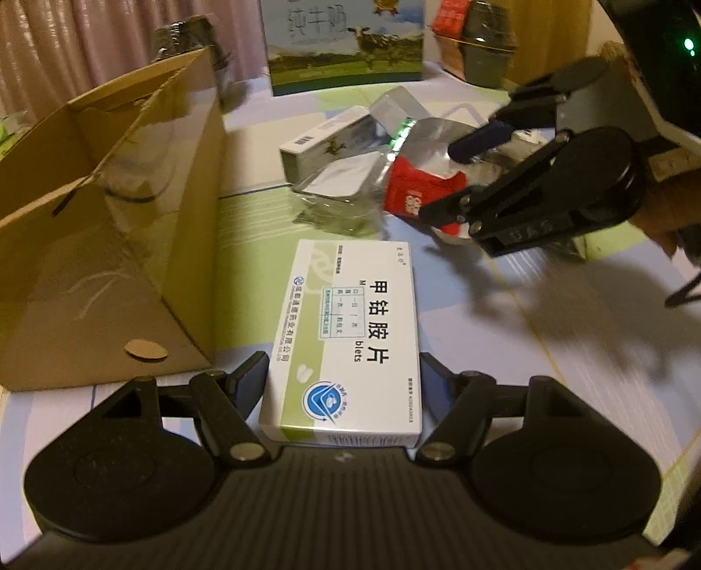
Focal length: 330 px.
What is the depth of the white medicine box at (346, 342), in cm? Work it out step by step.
Physical span ≈ 6.8 cm
Opposite edges: (275, 342), (417, 343)
Apparent span = √((417 - 275)² + (343 - 342)²) = 142 px
Depth = focal length × physical span / apparent span = 330 × 6.8 / 142 = 15.8 cm
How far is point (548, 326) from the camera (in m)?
0.181
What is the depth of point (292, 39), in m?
0.410
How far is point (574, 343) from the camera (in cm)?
17.0
